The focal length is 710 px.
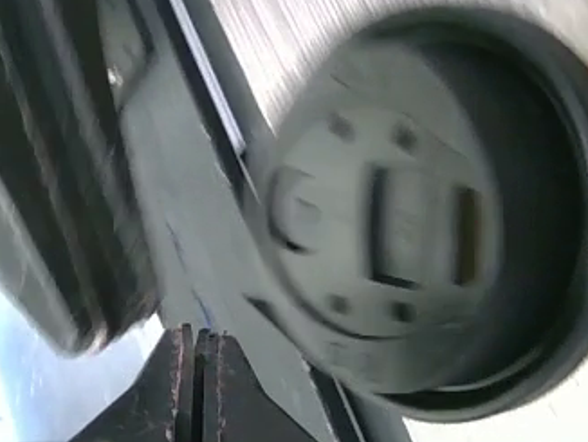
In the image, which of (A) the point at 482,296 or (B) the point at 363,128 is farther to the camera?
(B) the point at 363,128

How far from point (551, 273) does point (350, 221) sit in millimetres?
40

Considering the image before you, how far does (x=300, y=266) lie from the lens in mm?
158

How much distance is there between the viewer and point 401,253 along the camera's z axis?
136 millimetres

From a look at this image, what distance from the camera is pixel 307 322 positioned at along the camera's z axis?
157 mm

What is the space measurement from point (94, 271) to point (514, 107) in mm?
73

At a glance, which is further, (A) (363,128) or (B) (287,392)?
(B) (287,392)

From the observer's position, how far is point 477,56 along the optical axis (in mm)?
126

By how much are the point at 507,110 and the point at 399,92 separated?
2.3 centimetres

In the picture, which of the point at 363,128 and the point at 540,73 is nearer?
the point at 540,73

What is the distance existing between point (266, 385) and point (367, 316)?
21.2 centimetres

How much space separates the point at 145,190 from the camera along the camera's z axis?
0.415 m

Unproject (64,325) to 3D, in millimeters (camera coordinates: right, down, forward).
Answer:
(-31, 14, 93)

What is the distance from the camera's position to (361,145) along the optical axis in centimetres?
14.6

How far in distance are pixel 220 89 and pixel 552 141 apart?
259 millimetres

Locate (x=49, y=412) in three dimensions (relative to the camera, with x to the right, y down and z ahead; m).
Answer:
(-0.211, 0.165, 0.584)

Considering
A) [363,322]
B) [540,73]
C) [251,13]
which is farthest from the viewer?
[251,13]

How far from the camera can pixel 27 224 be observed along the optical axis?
0.279 ft

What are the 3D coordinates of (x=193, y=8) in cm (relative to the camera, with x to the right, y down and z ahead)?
(-5.2, -10.9, 36.7)

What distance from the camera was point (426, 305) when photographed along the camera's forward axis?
13.2 centimetres

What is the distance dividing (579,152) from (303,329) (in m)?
0.070

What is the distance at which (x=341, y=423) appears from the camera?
316mm

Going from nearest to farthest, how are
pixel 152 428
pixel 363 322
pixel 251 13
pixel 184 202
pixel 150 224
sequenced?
1. pixel 152 428
2. pixel 363 322
3. pixel 251 13
4. pixel 184 202
5. pixel 150 224
